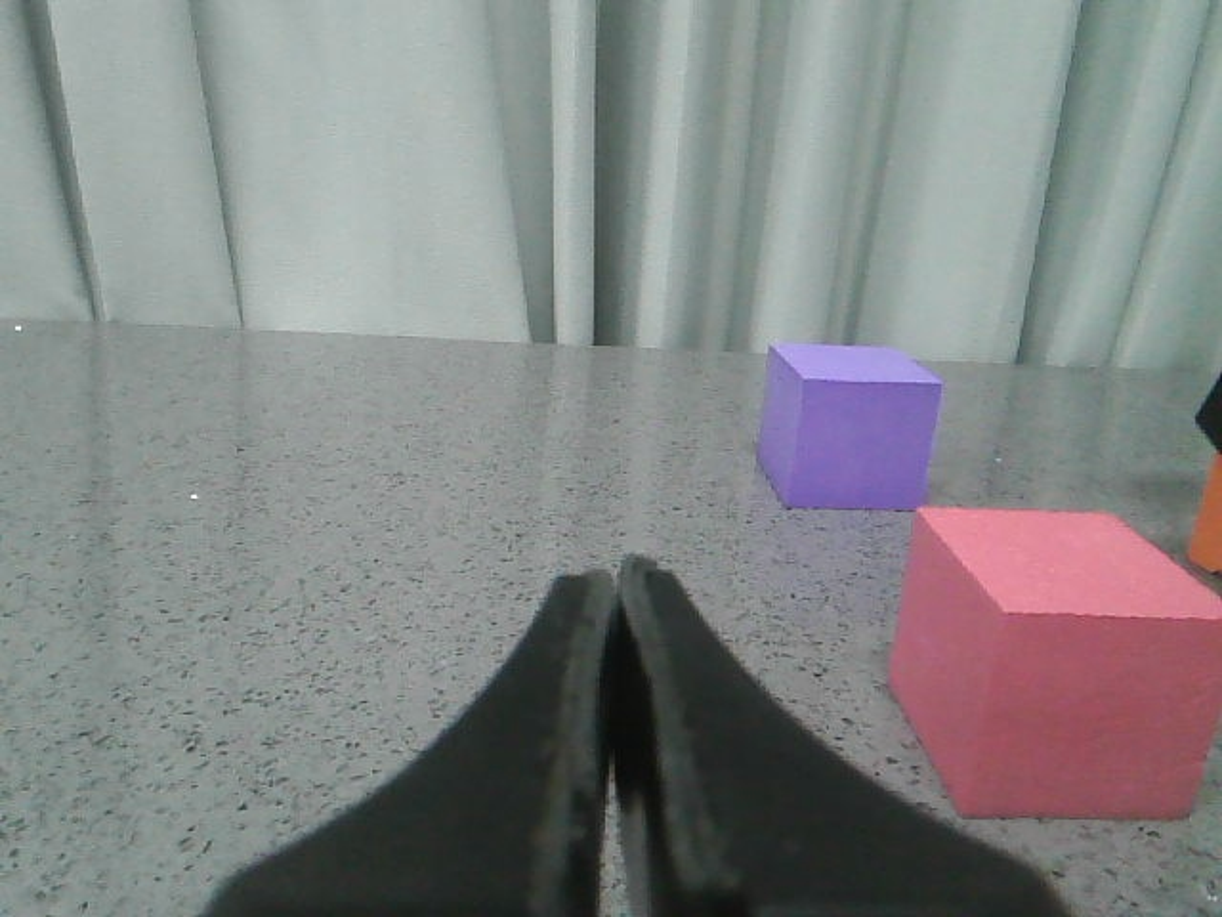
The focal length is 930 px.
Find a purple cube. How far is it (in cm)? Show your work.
Location: (848, 423)
Edges: (761, 423), (934, 431)
Apparent size = sqrt((934 - 761)^2 + (431 - 423)^2) = 173 px
Real size: about 8.1 cm
Distance from the camera = focal length * real size / apparent size = 930 * 8.1 / 173 = 43.5 cm
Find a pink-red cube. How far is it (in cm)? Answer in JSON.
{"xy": [1054, 660], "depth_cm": 22.3}
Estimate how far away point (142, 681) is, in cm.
27.0
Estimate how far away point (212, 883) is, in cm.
20.4
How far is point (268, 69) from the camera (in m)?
0.60
